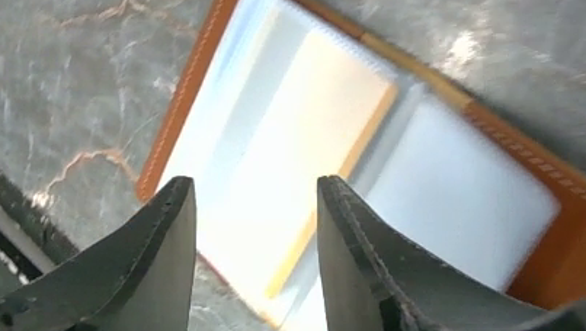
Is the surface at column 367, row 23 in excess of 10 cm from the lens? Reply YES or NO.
YES.
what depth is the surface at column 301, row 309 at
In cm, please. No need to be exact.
21 cm.
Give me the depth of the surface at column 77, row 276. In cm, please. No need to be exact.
9 cm.
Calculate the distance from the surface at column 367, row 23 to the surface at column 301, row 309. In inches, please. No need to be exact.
4 in.
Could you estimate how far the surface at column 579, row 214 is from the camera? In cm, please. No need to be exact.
16 cm.
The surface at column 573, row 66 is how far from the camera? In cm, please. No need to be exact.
17 cm.
